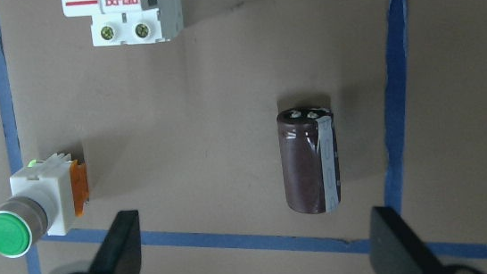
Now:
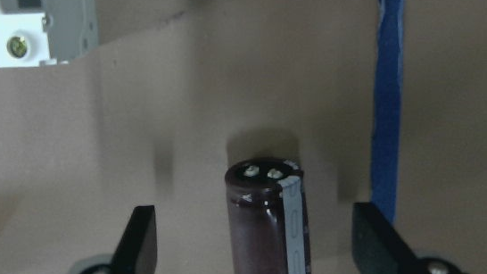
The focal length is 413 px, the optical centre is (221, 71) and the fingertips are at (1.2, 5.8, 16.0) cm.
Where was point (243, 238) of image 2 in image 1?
[291, 159]
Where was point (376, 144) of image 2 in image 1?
[388, 94]
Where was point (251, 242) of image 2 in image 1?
[296, 161]
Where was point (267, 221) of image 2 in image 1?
[307, 146]
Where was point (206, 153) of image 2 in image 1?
[261, 104]
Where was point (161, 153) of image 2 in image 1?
[229, 105]
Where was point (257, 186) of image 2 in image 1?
[300, 123]
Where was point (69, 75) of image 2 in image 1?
[163, 50]
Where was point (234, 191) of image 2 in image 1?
[283, 127]
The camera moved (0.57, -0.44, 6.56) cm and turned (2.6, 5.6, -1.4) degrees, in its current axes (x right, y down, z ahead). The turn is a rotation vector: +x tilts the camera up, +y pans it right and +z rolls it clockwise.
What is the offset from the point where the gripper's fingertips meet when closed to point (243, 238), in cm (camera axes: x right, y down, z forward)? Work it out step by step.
Same point in image 1: (291, 159)
Lens distortion: small
Without the rotation = (291, 159) rotated by (-2.6, -5.6, 1.4) degrees = (248, 179)
Parallax in y = 179 - 238 = -59 px
Pixels from centre = 179 - 71 = 108 px
Depth = (focal length * move down - pixels from centre * move ahead) / parallax = (413 * (-0.44) - 108 * 6.56) / (-59) = (-181.72 - 708.48) / (-59) = -890.2 / (-59) = 15.1 cm
Right of the camera = (x - centre x) * depth / focal length = (243 - 221) * 15.1 / 413 = 0.8 cm
Down from the camera = (y - centre y) * depth / focal length = (238 - 71) * 15.1 / 413 = 6.1 cm
Offset = (right, down, depth) - fingertips = (0.8, 6.1, 15.1) - (1.2, 5.8, 16.0) = (-0.4, 0.3, -0.9) cm
Between the fingers? yes
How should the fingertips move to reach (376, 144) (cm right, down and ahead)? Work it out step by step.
Same point in image 1: (388, 94)
Lens distortion: small
Without the rotation = (388, 94) rotated by (-2.6, -5.6, 1.4) degrees = (342, 115)
Parallax in x = 342 - 376 = -34 px
Pixels from centre = 342 - 221 = 121 px
Depth = (focal length * move right - pixels from centre * move ahead) / parallax = (413 * 0.57 - 121 * 6.56) / (-34) = (235.41 - 793.76) / (-34) = -558.35 / (-34) = 16.4 cm
Right of the camera = (x - centre x) * depth / focal length = (376 - 221) * 16.4 / 413 = 6.2 cm
Down from the camera = (y - centre y) * depth / focal length = (144 - 71) * 16.4 / 413 = 2.9 cm
Offset = (right, down, depth) - fingertips = (6.2, 2.9, 16.4) - (1.2, 5.8, 16.0) = (5.0, -2.9, 0.4) cm
Between the fingers? no
